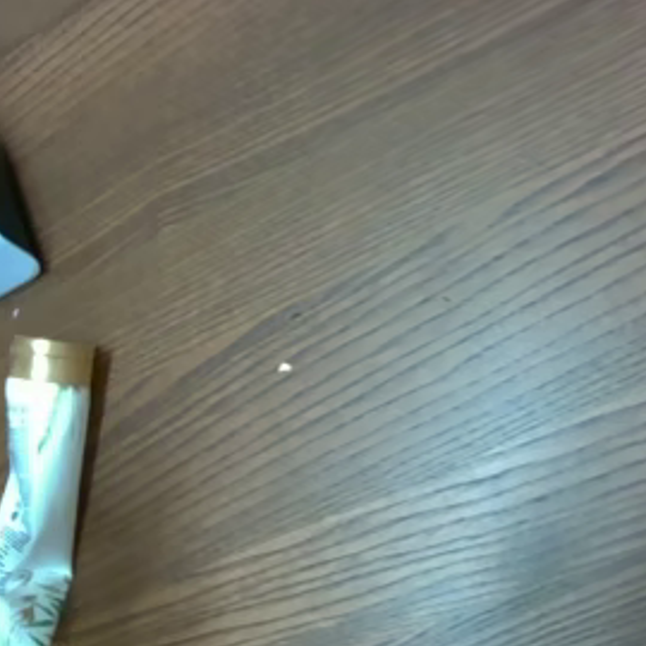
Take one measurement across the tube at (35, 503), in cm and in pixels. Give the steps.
Real span ≈ 5.0 cm
Endpoints: (0, 498), (80, 510)
Span in pixels = √((80 − 0)² + (510 − 498)²) = 81 px
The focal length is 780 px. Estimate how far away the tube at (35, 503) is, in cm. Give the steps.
Depth = focal length × real span ÷ span in pixels = 780 × 5.0 ÷ 81 = 48.1 cm
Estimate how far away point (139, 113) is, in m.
0.489
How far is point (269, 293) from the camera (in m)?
0.451
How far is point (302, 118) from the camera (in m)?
0.453
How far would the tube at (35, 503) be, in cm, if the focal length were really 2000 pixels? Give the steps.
Depth = focal length × real span ÷ span in pixels = 2000 × 5.0 ÷ 81 = 123.5 cm
